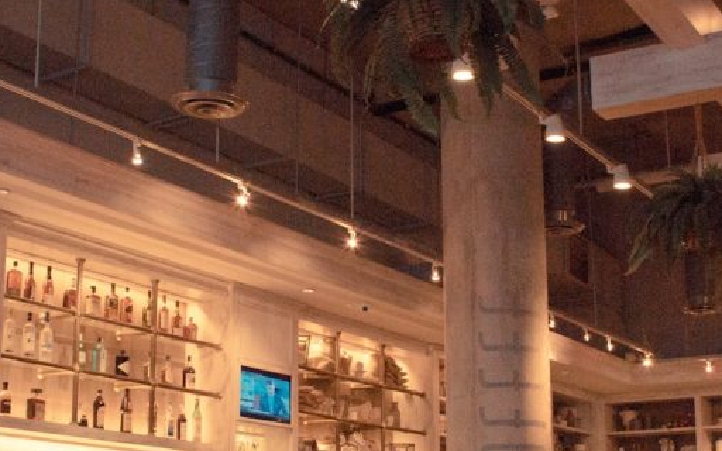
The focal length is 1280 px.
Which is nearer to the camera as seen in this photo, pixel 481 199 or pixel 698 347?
pixel 481 199

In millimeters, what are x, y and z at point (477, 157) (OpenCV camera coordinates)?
(777, -454, 8657)

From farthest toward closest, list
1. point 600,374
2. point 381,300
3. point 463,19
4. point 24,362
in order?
point 600,374
point 381,300
point 24,362
point 463,19

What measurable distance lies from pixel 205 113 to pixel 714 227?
2.87 meters

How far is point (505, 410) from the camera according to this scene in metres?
8.32

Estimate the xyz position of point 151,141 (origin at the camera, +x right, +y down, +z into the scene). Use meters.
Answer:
(-1.20, -0.48, 7.35)

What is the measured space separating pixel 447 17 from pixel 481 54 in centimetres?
33

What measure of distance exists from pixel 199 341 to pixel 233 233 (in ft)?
3.47

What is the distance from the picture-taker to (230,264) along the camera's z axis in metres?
9.05

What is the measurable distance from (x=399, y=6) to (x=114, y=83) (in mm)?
5103

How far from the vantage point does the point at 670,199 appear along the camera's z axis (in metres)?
7.32

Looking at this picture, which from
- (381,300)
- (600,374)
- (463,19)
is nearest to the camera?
(463,19)

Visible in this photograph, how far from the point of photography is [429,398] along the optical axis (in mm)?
11766

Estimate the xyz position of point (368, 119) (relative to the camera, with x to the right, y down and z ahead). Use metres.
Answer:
(0.07, -0.97, 11.89)

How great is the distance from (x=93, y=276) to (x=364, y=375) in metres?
3.13

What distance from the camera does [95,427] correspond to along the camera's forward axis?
8.44 meters

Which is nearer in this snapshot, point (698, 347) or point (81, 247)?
point (81, 247)

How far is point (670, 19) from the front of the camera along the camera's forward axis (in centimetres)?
590

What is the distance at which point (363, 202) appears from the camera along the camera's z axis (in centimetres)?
1177

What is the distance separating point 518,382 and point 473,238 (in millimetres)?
1004

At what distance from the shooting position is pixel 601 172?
14.7m

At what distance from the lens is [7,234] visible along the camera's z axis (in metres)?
7.86

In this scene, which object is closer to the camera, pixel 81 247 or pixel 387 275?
pixel 81 247
